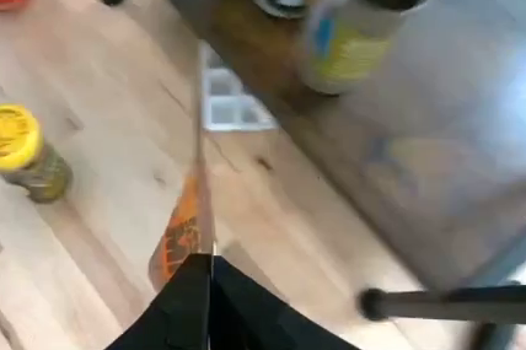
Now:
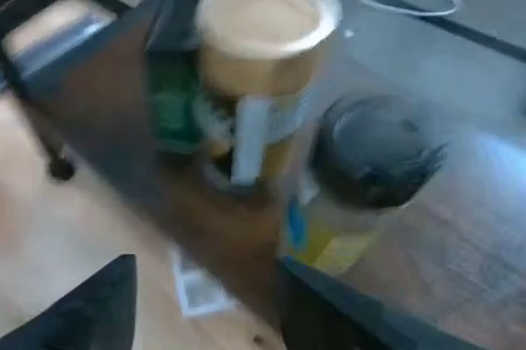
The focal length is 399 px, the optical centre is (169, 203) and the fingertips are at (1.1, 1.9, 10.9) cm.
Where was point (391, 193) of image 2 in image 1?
out of view
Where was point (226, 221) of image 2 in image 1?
[262, 40]
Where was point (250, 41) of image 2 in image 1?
out of view
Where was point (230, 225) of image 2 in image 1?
[265, 44]
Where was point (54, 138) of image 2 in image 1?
out of view
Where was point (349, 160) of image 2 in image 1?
out of view
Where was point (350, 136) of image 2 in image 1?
out of view
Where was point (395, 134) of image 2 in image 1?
out of view
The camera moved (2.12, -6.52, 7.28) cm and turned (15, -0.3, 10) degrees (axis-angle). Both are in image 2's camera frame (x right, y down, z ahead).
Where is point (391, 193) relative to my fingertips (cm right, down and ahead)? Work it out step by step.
Same point in image 1: out of view, so can't triangulate
Depth by eye ≈ 14.2 cm
Right of the camera = (x − centre x) × depth ÷ focal length = (391 − 169) × 14.2 ÷ 399 = 7.9 cm
Down from the camera = (y − centre y) × depth ÷ focal length = (193 − 203) × 14.2 ÷ 399 = -0.4 cm
Offset = (right, down, depth) − fingertips = (7.9, -0.4, 14.2) − (1.1, 1.9, 10.9) = (6.8, -2.3, 3.3) cm
If I closed now, would that point be between the fingertips? no
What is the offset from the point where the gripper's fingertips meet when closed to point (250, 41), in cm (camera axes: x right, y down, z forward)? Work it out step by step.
Same point in image 1: out of view, so can't triangulate
Depth by eye ≈ 16.6 cm
Right of the camera = (x − centre x) × depth ÷ focal length = (250 − 169) × 16.6 ÷ 399 = 3.4 cm
Down from the camera = (y − centre y) × depth ÷ focal length = (41 − 203) × 16.6 ÷ 399 = -6.7 cm
Offset = (right, down, depth) − fingertips = (3.4, -6.7, 16.6) − (1.1, 1.9, 10.9) = (2.3, -8.6, 5.7) cm
If I closed now, would that point be between the fingertips? no
